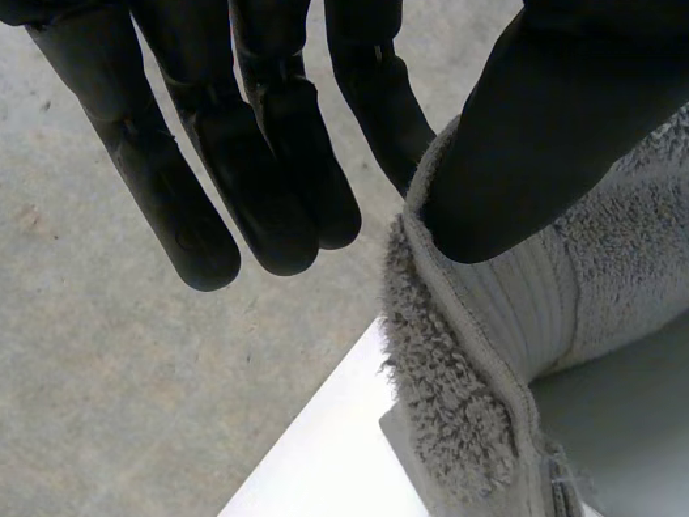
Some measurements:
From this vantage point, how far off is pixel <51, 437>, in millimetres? 597 millimetres
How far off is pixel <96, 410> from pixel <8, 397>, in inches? 3.8 inches
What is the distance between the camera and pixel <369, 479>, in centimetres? 40.1 centimetres
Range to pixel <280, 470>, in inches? 22.8 inches
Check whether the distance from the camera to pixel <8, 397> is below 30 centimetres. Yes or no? no
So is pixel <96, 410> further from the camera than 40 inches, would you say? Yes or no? no
